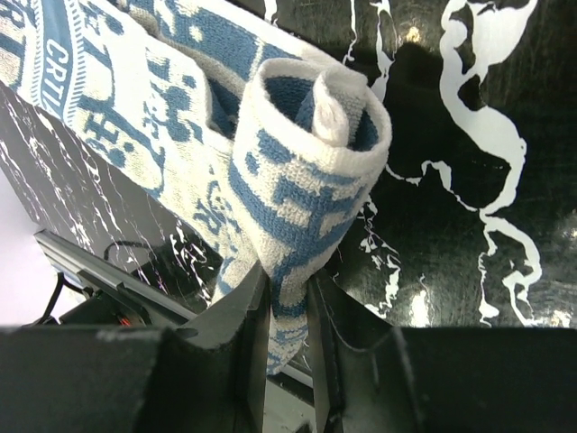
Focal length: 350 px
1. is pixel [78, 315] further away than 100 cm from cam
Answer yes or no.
No
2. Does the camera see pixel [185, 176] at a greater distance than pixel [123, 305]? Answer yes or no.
No
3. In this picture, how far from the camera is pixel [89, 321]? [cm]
45.3 cm
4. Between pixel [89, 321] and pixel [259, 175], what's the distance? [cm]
45.1 cm
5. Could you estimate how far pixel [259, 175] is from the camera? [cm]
10.8 cm
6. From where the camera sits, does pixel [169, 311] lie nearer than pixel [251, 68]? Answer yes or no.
No
